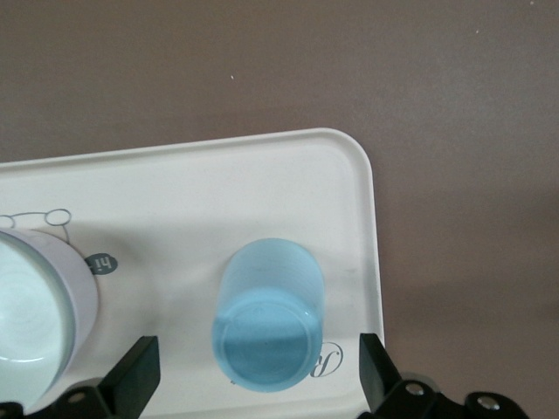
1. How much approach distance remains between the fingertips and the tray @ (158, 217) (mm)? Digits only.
83
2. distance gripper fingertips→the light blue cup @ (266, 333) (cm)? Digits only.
0.8
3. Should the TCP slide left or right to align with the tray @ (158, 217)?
left
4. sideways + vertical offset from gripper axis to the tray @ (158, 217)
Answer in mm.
left by 79, up by 52
